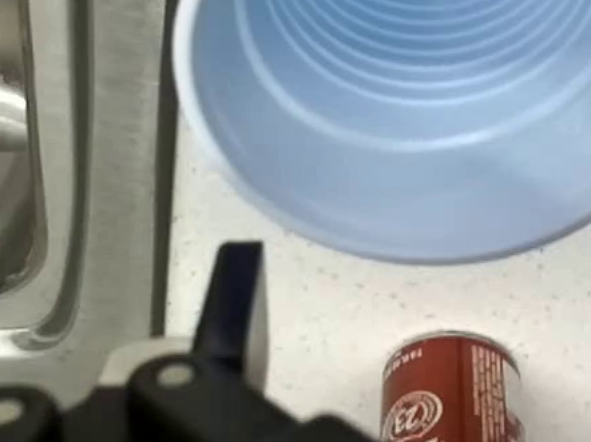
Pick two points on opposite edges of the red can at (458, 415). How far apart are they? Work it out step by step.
Physical size ≈ 5.1 cm
Edge pixels: (381, 415), (516, 415)
Size in pixels = 516 - 381 = 135 px
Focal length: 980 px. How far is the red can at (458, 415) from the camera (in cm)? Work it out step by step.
Depth = focal length * physical size / size in pixels = 980 * 5.1 / 135 = 37.0 cm
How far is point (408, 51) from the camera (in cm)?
23.8
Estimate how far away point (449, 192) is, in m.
0.211
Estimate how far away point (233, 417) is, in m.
0.104
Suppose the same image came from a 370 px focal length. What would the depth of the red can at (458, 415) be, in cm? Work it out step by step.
Depth = focal length * physical size / size in pixels = 370 * 5.1 / 135 = 14.0 cm
